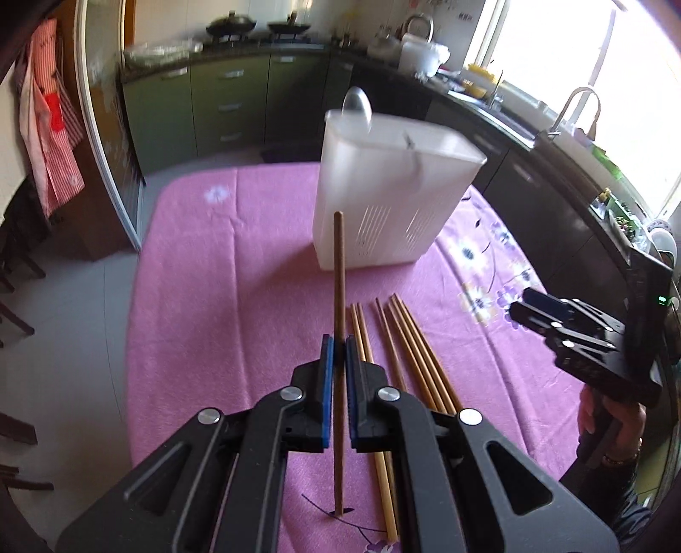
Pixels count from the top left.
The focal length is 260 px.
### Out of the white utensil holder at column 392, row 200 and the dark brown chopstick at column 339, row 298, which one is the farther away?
the white utensil holder

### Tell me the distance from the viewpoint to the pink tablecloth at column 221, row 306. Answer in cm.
about 24.3 cm

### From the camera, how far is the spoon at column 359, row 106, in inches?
about 7.4 in

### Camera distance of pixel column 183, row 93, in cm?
about 99.3 cm

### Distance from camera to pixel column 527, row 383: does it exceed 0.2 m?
yes

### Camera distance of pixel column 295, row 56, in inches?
about 44.5 in

